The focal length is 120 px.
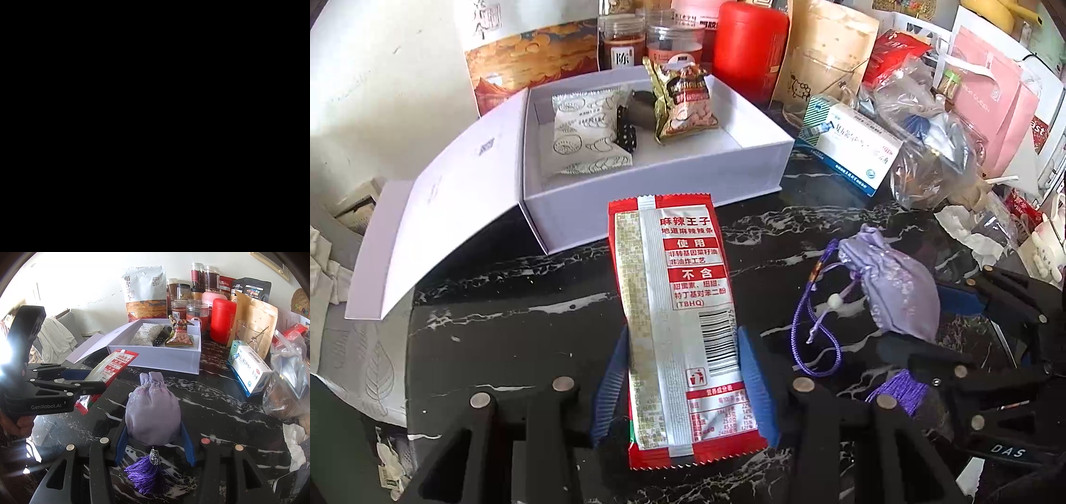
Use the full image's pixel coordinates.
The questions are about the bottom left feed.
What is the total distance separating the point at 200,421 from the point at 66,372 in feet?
0.777

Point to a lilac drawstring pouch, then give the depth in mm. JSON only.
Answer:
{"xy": [153, 413], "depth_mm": 99}

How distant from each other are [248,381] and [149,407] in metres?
0.225

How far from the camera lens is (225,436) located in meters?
0.158

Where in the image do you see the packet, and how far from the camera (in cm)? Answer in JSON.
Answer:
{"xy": [114, 366], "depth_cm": 19.0}

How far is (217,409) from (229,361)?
5.94 inches

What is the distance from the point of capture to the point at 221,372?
10.13 inches

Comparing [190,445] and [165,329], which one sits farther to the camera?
[165,329]

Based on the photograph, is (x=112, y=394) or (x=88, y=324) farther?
(x=88, y=324)

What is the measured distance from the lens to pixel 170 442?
16.7 cm

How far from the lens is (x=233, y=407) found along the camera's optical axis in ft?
0.622

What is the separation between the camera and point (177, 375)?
0.869 feet

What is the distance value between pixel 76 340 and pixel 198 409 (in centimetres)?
104.1

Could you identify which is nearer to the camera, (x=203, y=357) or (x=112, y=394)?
(x=112, y=394)

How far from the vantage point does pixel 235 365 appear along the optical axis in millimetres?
236

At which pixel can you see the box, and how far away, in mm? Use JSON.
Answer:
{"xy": [155, 360], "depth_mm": 269}

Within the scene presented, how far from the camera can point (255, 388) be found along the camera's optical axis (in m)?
0.178

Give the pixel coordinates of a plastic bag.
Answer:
(286, 383)

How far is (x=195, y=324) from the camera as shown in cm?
36.5

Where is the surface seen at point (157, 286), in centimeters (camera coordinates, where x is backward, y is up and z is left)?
(-31.8, 35.6, -1.1)

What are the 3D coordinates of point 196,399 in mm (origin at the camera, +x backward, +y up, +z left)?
(-215, -25, -81)

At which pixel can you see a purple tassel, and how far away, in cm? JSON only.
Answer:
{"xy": [145, 475], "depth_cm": 10.8}
